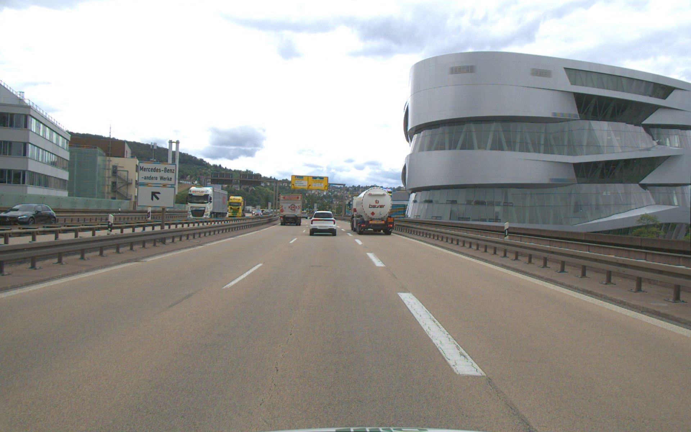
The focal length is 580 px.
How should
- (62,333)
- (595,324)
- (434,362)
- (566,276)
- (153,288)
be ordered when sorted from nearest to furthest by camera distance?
(434,362), (62,333), (595,324), (153,288), (566,276)

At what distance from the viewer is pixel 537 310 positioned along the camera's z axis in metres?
9.63

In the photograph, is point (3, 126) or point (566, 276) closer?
point (566, 276)

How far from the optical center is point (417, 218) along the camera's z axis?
47.9 meters

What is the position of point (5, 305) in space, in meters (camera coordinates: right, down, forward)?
(-5.53, 1.42, 9.29)

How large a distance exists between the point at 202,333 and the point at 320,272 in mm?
7982

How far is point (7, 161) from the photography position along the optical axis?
3122 inches

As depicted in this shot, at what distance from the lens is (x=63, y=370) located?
5.61 meters

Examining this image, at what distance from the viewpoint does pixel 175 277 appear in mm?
13697

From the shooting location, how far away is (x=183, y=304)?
9734 mm

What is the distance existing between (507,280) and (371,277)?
10.8 ft

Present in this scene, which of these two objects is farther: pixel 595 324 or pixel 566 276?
pixel 566 276

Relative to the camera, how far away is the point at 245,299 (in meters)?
10.3

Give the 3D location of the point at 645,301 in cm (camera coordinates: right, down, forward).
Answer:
(517, 149, 1019)

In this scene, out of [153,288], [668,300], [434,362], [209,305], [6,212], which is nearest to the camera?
[434,362]

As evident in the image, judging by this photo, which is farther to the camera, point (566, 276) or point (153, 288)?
point (566, 276)

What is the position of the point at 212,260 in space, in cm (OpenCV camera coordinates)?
(-443, 146, 1865)

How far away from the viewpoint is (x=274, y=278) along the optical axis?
13.7 metres

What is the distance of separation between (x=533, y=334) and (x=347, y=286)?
17.6 feet

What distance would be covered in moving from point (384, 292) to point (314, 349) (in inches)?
203

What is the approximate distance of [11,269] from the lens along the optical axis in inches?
526

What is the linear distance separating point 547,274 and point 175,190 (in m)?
16.3

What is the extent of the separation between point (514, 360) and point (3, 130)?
291 feet
